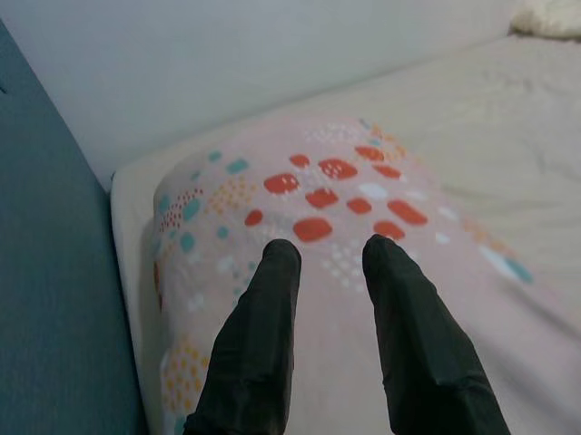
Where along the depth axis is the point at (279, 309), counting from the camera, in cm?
I'd estimate 7.3 centimetres.
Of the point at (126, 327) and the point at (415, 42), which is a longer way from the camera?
Looks like the point at (415, 42).
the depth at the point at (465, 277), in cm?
About 25.6 centimetres.
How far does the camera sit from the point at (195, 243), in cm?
That's 35.3 centimetres.
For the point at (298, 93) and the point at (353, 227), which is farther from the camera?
the point at (298, 93)
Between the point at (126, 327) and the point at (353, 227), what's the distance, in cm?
Estimated: 34.1 centimetres.
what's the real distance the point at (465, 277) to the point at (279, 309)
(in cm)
Around 22.1 centimetres.
